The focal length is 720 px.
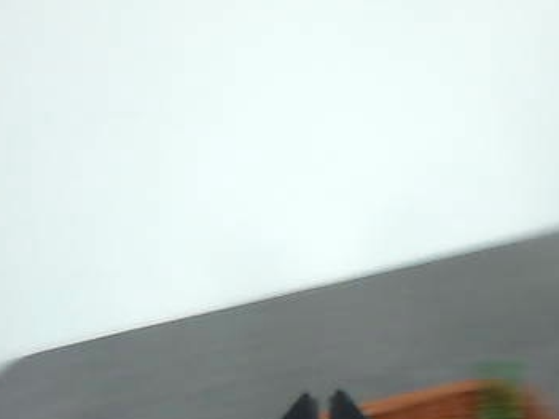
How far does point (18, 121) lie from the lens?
0.705 meters

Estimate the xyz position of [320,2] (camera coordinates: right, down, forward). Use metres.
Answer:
(0.041, -0.200, 0.709)

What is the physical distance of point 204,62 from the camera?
71.2cm

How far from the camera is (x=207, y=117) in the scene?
728 millimetres

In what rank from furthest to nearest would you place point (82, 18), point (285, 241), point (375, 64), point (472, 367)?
point (285, 241), point (375, 64), point (82, 18), point (472, 367)

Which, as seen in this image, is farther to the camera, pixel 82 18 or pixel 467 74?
pixel 467 74

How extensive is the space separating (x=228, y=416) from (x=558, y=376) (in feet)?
0.926

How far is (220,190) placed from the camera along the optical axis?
2.471 feet

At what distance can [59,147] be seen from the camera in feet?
2.355

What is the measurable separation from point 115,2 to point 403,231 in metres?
0.377

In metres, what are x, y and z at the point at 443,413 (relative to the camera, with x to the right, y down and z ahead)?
(0.115, 0.144, 0.499)

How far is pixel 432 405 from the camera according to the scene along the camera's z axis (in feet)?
1.635

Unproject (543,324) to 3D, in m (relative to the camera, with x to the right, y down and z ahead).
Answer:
(0.246, 0.107, 0.657)

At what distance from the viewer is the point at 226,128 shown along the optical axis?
2.406ft

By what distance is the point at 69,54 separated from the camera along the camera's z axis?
69.4 centimetres

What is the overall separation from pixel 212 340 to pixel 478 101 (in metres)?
0.375

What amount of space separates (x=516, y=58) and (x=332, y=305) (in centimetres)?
32.4

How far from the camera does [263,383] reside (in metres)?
0.659

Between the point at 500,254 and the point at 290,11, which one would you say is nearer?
the point at 290,11

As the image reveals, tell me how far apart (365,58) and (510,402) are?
0.386 meters

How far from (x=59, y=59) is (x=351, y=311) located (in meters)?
0.372

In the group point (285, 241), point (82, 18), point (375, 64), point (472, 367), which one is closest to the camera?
point (472, 367)

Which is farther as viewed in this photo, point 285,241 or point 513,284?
point 285,241
